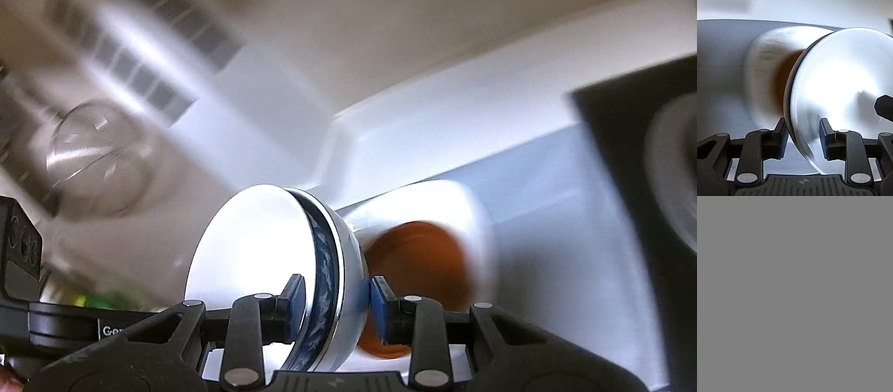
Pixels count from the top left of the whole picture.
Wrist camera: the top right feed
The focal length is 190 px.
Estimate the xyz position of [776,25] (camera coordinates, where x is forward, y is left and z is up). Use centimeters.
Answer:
(37.3, 3.9, 14.8)

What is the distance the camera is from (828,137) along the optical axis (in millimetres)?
107

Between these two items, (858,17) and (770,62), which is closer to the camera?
(770,62)

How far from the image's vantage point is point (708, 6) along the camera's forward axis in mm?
350

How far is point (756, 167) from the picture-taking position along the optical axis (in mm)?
72

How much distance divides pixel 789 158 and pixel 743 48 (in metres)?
0.218

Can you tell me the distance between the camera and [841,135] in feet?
0.342

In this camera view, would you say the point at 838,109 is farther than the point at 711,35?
No

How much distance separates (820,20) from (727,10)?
0.683 feet

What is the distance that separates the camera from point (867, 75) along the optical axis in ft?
0.563

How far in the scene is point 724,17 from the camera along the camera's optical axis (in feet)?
1.189

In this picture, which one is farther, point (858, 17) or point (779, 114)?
point (858, 17)

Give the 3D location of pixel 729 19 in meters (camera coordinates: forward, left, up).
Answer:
(0.362, 0.138, 0.160)

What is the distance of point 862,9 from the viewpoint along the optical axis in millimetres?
439

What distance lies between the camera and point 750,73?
0.310 meters

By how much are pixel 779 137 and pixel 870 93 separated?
4.25 inches

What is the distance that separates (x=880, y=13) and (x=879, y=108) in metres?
0.399

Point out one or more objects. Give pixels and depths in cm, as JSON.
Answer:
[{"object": "grey mat", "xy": [713, 69], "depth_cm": 33.2}]
